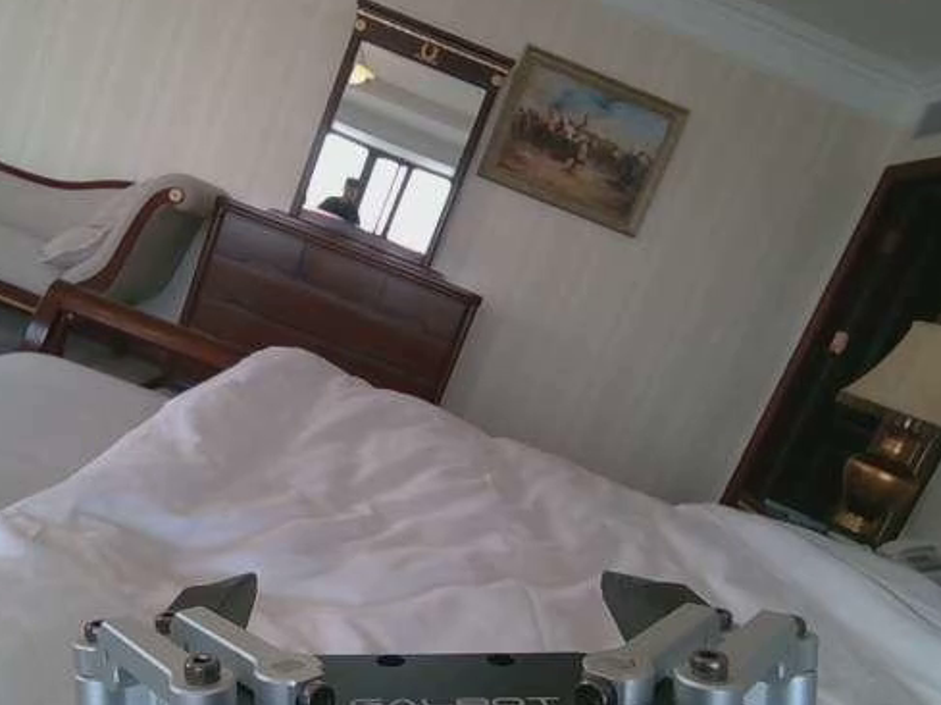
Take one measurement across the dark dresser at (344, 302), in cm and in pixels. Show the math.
Physical size ≈ 113.7 cm
Endpoints: (199, 263), (465, 335)
Size in the image = √((465 - 199)² + (335 - 263)²) = 276 px
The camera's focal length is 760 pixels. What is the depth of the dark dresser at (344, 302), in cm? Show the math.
Depth = focal length · physical size / size in the image = 760 · 113.7 / 276 = 313.1 cm
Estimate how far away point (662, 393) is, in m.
3.719
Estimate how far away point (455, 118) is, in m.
3.442
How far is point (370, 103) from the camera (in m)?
3.424
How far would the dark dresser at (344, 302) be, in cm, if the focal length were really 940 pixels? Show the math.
Depth = focal length · physical size / size in the image = 940 · 113.7 / 276 = 387.2 cm
